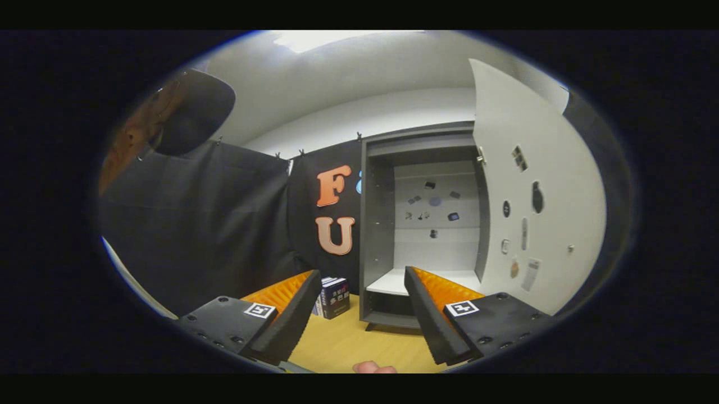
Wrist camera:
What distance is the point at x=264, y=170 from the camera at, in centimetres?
The point at x=264, y=170 appears at a camera distance of 124.0 cm.
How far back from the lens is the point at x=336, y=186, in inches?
Measured from the camera, the point at x=336, y=186 is 49.5 in away.
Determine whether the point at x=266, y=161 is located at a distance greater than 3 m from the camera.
no
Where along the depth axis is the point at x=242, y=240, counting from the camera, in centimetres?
Relative to the camera, the point at x=242, y=240 sits at a depth of 105.3 cm.
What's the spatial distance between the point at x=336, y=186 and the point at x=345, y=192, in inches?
Measured in 3D, the distance from the point at x=336, y=186 to the point at x=345, y=192 is 4.0 in.
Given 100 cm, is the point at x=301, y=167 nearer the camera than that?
no
